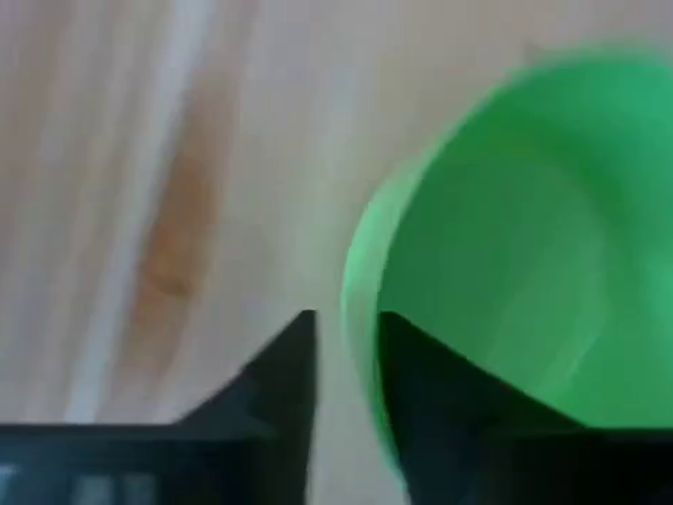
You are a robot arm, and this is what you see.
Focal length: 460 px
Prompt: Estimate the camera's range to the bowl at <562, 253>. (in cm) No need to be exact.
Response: It's 15cm away.

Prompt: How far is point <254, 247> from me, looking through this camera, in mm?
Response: Maybe 113mm.

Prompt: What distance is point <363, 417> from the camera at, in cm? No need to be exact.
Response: 13cm from the camera.

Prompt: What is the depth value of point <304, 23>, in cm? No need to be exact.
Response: 11cm from the camera.

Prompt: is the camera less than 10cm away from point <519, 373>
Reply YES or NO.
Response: NO

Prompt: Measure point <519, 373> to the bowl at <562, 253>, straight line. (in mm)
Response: Around 41mm.

